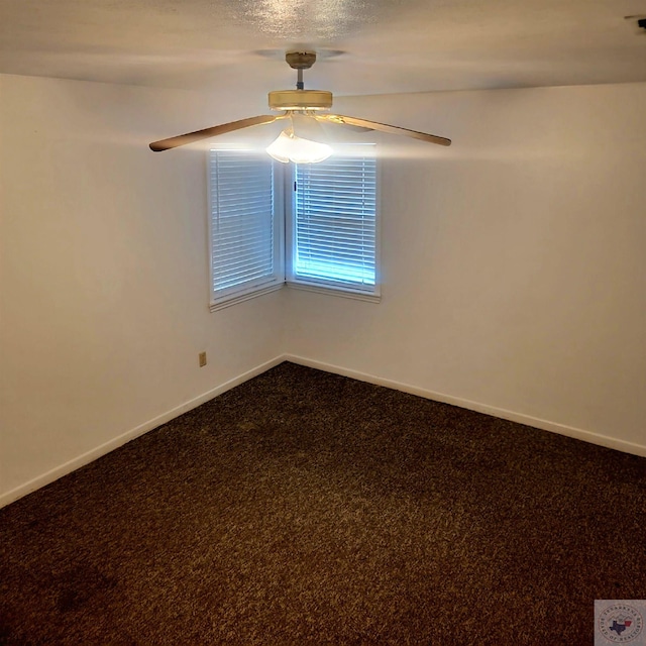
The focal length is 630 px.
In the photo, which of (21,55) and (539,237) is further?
(539,237)

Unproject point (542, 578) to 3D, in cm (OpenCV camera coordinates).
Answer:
(99, 115, 286)

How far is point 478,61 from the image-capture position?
2.59 metres

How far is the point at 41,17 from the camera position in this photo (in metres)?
1.71

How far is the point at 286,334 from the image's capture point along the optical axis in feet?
17.9

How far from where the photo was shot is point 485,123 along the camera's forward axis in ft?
13.4

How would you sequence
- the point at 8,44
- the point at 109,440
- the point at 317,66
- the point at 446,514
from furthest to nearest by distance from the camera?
the point at 109,440 > the point at 446,514 > the point at 317,66 > the point at 8,44

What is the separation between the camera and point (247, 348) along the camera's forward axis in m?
5.08

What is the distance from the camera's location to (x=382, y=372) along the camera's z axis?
4.99 m

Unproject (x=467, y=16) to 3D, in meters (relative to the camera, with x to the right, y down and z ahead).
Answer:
(0.38, -0.81, 1.68)

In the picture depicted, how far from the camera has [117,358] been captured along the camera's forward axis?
3.95 meters

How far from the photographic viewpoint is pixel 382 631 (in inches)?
101

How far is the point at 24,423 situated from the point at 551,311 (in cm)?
322

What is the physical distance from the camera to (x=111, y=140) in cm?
365

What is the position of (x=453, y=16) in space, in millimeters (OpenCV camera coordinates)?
(347, -812, 1681)

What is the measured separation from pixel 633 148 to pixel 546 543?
7.36ft

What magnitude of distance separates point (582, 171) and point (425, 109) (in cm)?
112

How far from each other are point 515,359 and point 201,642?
8.97 ft

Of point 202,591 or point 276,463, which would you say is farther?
point 276,463

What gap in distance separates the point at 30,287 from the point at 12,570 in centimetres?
141

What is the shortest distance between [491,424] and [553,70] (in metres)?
2.36

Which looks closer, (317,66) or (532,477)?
(317,66)

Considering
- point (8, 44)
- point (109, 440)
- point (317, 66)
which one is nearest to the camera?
point (8, 44)
